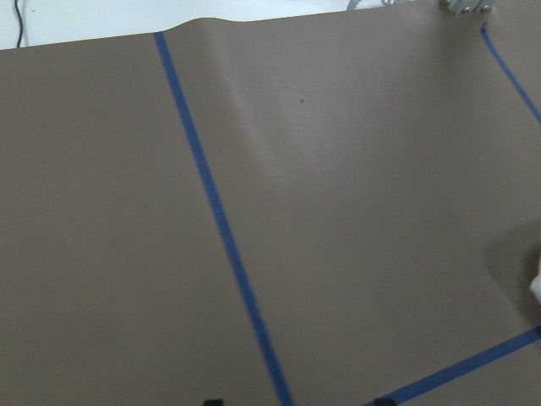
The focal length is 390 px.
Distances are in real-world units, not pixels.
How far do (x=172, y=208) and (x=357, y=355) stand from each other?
0.648 ft

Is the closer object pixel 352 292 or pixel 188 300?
pixel 188 300

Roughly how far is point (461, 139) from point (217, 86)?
26.8cm

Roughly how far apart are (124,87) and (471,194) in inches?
14.19

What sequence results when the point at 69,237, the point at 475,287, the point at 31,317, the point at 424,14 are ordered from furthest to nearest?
the point at 424,14 > the point at 475,287 > the point at 69,237 > the point at 31,317

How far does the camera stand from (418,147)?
1.353ft

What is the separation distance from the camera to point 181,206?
34.3cm

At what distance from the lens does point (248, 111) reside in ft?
1.295

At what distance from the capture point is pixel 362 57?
1.481ft

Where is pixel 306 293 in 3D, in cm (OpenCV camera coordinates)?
(3.0, 7.4, 33.1)

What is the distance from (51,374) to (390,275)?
277 mm

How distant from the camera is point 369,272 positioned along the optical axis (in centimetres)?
34.8

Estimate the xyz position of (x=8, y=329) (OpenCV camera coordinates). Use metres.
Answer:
(-0.190, 0.090, 0.283)

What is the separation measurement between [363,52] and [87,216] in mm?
343

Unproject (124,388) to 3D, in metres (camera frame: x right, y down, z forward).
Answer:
(-0.105, 0.131, 0.281)

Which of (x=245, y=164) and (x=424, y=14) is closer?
(x=245, y=164)

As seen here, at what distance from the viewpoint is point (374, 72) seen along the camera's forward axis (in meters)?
0.446

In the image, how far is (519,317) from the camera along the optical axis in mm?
353

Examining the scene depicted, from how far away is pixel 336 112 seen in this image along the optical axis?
413 mm

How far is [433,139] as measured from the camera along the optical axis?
0.421 m

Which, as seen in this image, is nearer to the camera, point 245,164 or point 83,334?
point 83,334

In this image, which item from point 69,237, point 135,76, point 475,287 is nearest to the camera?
point 69,237

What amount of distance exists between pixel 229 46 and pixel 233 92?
61 mm
